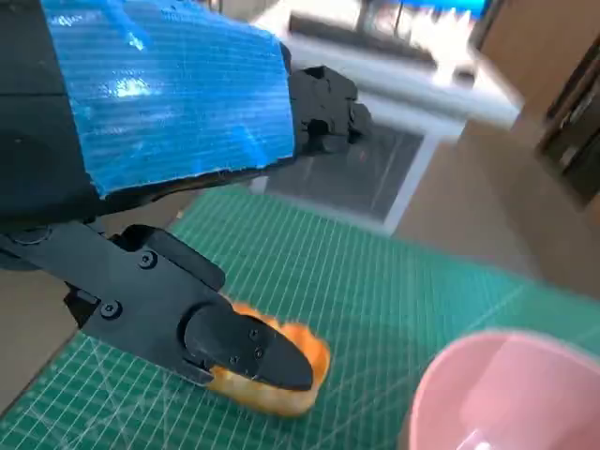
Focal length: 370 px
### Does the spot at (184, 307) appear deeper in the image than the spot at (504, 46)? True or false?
False

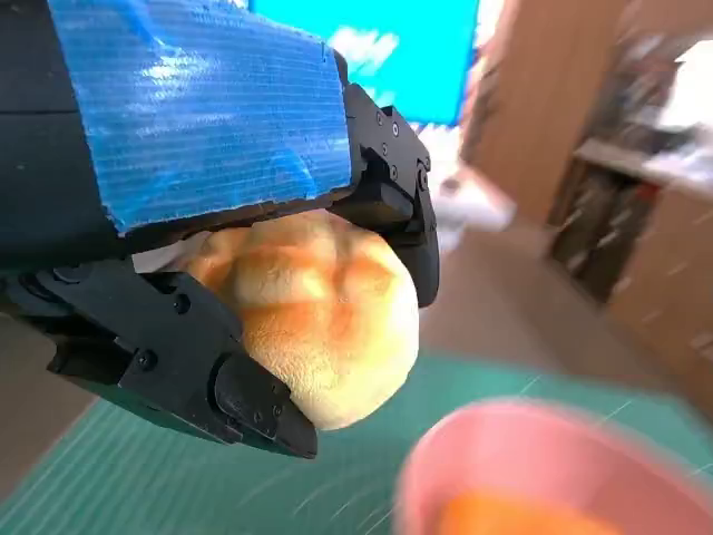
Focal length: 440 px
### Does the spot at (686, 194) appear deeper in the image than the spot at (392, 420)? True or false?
True

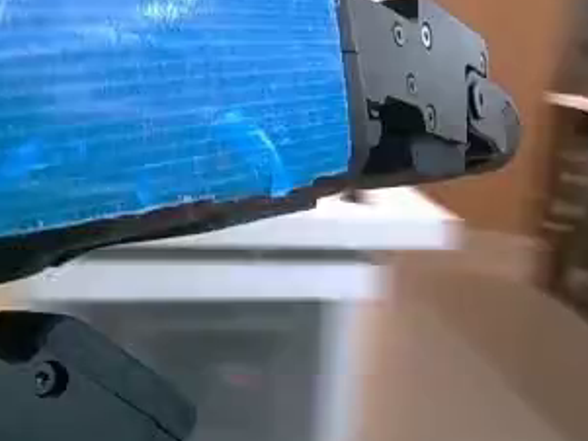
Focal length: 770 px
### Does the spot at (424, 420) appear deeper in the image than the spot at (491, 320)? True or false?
False

